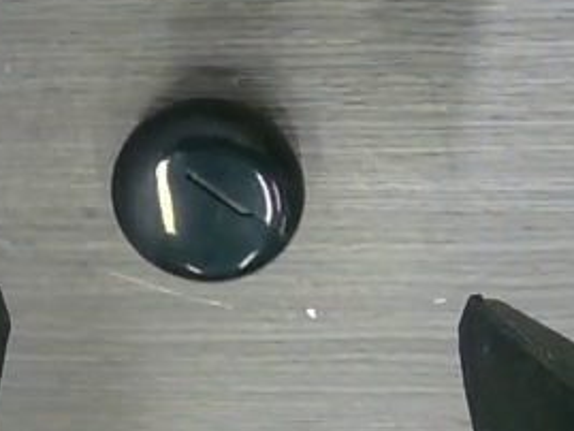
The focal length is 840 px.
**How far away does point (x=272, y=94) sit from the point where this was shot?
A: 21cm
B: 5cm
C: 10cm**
A

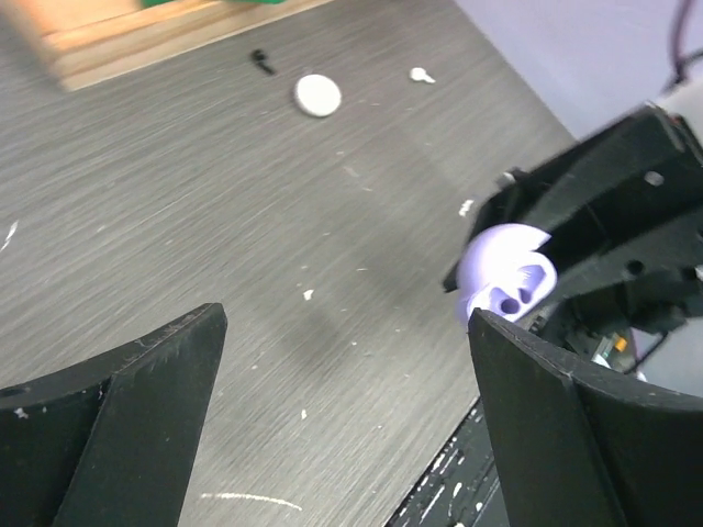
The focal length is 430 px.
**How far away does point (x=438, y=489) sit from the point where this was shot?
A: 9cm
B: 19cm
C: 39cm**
C

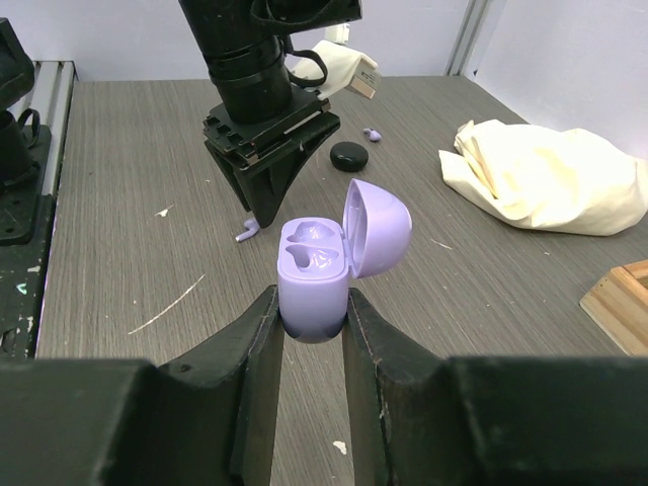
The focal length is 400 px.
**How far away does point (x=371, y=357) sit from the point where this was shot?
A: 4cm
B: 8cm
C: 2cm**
B

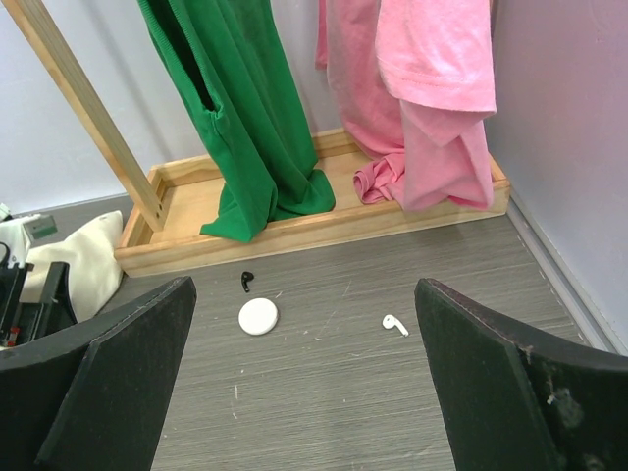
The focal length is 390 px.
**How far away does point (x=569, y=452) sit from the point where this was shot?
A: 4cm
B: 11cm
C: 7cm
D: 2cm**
C

